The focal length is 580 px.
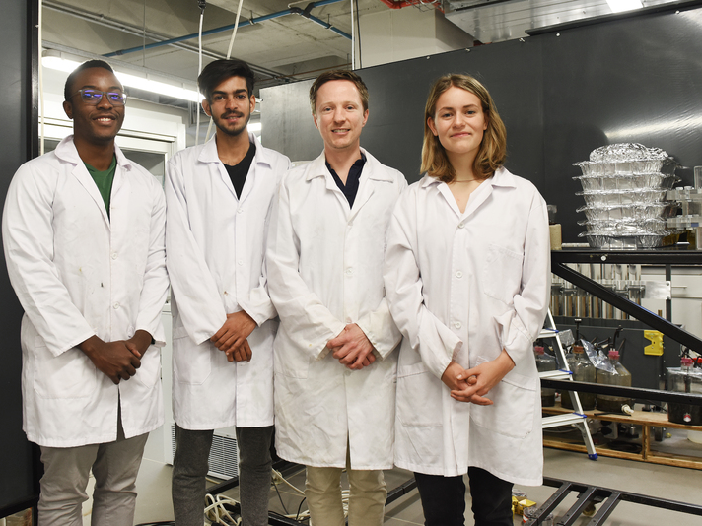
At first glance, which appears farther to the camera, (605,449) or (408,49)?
(408,49)

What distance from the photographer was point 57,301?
1.58m

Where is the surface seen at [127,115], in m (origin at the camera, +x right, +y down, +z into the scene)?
(-1.68, -1.11, 4.35)

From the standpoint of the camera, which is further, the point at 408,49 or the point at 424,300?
the point at 408,49

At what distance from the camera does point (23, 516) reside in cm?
221

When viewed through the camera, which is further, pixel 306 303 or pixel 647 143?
pixel 647 143

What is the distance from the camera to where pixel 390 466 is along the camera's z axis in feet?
5.62

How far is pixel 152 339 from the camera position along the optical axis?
1771 mm

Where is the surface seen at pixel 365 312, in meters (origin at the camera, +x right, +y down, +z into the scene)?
(0.04, 0.15, 1.72)

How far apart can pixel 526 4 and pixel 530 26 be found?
0.38 meters

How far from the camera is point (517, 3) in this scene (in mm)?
3476

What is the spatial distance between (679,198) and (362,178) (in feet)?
3.70

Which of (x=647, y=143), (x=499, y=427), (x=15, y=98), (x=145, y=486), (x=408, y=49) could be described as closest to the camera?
(x=499, y=427)

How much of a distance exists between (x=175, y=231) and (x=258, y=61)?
497cm

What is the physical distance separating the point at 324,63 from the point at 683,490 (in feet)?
18.2

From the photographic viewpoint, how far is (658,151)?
7.22 ft

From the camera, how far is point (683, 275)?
404 centimetres

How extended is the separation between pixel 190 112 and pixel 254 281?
4478mm

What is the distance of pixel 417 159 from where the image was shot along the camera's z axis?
308cm

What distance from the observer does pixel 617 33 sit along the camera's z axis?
7.86ft

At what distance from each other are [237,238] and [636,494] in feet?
6.63

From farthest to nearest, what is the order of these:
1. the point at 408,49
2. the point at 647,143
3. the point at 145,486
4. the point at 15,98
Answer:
the point at 408,49
the point at 145,486
the point at 647,143
the point at 15,98

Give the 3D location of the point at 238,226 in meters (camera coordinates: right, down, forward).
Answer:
(-0.37, -0.12, 1.87)
